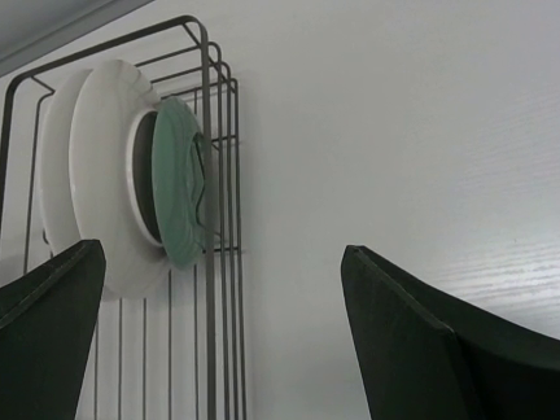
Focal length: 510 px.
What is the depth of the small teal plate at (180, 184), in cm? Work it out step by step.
Actual size: about 14.2 cm
Edges: (178, 97), (178, 267)
Size in pixels = 267 - 97 = 170 px
Depth = focal length * actual size / size in pixels = 510 * 14.2 / 170 = 42.6 cm
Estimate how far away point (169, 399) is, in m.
0.481
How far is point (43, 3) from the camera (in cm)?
69.7
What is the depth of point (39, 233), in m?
0.623
